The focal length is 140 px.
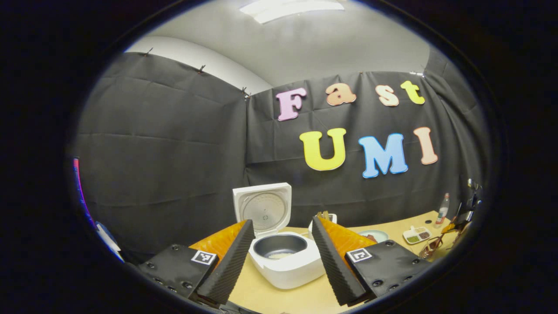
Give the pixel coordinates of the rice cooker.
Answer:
[285,259]

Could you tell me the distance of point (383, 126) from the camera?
78.1 cm

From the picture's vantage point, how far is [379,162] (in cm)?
77.9

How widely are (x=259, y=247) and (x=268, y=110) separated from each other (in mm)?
1263

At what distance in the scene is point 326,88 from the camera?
1.035m

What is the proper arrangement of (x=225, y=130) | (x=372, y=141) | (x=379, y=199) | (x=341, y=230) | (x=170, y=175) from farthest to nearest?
(x=225, y=130) > (x=372, y=141) > (x=379, y=199) > (x=170, y=175) > (x=341, y=230)

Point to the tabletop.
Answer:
(279, 296)

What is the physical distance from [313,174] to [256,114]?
2.944ft

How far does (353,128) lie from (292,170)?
0.591m

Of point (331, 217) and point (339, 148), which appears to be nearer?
point (331, 217)

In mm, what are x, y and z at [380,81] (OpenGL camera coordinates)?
(881, 767, -789)

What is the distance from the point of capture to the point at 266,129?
1.260 meters

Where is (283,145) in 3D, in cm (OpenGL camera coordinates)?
(3.3, 12.0, -114.3)

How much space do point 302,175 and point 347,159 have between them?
358mm

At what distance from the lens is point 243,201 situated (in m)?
0.506

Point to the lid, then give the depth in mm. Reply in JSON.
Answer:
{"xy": [263, 209], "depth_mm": 551}

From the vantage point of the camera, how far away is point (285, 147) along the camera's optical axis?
1.130 metres

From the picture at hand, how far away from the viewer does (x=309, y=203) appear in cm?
96.8

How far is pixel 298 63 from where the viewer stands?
2.162 m

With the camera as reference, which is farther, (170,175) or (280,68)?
(280,68)
